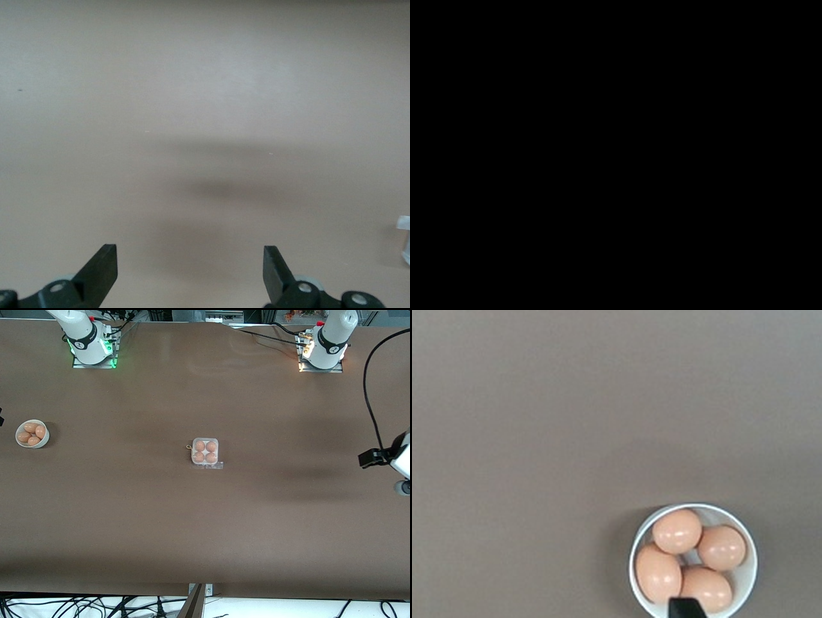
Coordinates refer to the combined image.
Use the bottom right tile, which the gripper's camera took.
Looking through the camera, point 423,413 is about 54.0 centimeters away.
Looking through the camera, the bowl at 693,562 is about 58.1 centimeters away.
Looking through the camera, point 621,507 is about 58.5 centimeters away.
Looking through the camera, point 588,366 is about 55.4 centimeters away.
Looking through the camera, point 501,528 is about 57.3 centimeters away.
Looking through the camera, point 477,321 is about 53.0 centimeters away.
